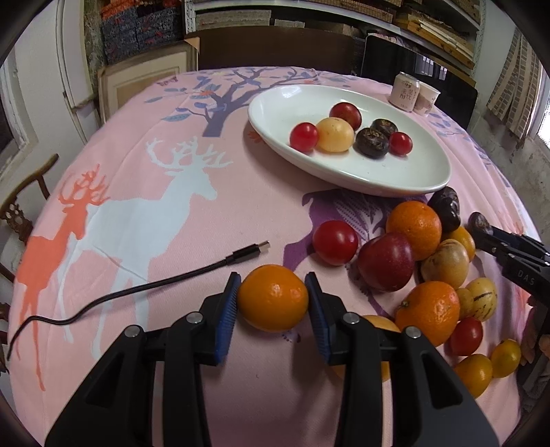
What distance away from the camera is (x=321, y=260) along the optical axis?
0.143 m

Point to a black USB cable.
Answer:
[138,289]

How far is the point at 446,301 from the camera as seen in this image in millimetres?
84

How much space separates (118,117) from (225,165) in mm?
276

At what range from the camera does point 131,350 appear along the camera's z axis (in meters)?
0.053

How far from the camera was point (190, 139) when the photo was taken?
222 millimetres

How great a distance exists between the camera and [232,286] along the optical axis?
0.343 feet

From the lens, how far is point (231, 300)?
0.097 m

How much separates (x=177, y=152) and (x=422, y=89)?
54.1cm

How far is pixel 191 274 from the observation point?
0.127 meters

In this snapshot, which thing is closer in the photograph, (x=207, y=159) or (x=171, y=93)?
(x=207, y=159)

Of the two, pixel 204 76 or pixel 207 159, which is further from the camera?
pixel 204 76

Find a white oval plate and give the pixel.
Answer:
(395,182)

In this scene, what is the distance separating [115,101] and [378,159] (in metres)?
1.356

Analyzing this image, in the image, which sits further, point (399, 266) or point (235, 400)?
point (399, 266)

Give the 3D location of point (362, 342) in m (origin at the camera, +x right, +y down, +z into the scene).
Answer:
(0.032, 0.040, 0.061)

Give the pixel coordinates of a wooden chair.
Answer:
(21,213)

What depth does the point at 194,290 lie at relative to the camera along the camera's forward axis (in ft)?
0.403

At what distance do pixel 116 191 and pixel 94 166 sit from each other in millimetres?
79

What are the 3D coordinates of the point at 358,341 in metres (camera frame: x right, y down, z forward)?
(0.030, 0.040, 0.062)
